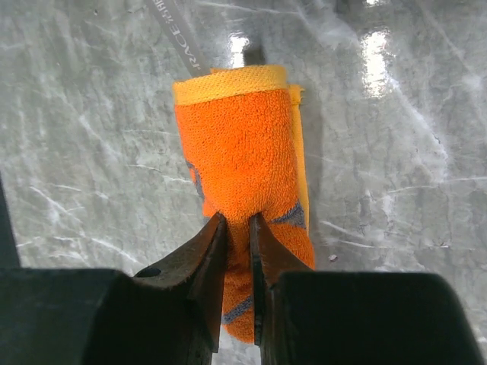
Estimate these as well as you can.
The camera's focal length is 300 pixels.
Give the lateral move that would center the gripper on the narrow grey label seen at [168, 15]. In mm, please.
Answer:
left by 43 millimeters
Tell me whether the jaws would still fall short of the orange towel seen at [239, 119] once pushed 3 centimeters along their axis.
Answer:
no
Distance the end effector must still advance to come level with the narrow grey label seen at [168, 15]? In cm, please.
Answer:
10.3 centimeters
